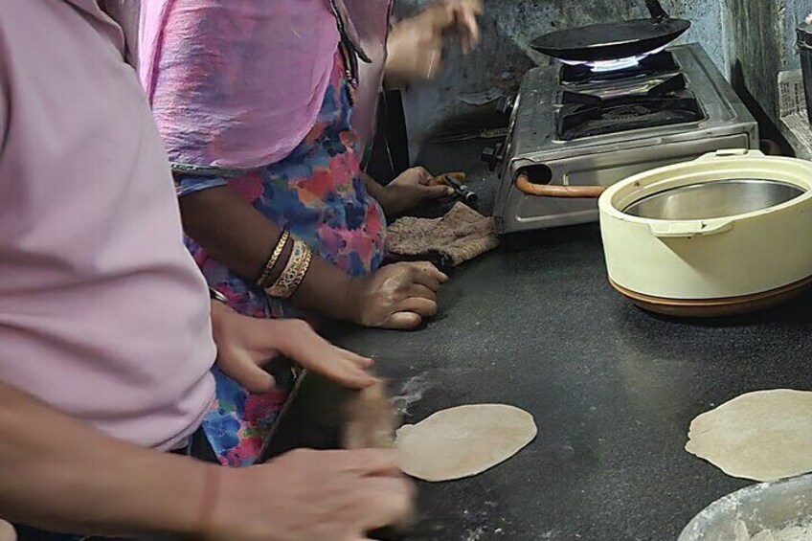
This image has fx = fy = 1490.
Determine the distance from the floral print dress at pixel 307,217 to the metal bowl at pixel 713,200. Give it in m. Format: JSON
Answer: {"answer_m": 0.44}
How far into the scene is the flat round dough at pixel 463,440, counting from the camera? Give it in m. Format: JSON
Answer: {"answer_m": 1.39}
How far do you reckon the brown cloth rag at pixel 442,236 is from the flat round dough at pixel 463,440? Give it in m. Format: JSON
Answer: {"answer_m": 0.51}
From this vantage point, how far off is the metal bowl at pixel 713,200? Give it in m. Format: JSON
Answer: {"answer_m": 1.60}
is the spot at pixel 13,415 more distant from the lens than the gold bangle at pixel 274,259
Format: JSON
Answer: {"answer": false}
